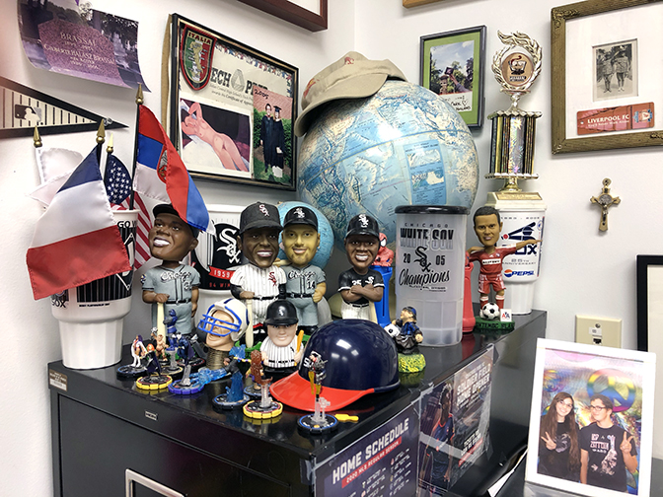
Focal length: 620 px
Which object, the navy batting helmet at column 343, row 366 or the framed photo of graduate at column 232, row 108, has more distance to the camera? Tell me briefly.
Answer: The framed photo of graduate, by depth.
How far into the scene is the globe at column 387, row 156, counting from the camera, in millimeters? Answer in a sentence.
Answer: I'd estimate 962 mm.
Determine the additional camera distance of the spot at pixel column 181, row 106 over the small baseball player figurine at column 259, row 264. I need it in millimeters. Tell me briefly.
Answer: Just about 148 mm.
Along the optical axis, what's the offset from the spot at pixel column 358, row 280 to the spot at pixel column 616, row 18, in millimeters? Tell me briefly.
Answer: Roughly 217 mm.
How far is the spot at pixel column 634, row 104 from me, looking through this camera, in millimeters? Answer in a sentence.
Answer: It's roughly 1080 mm from the lens.
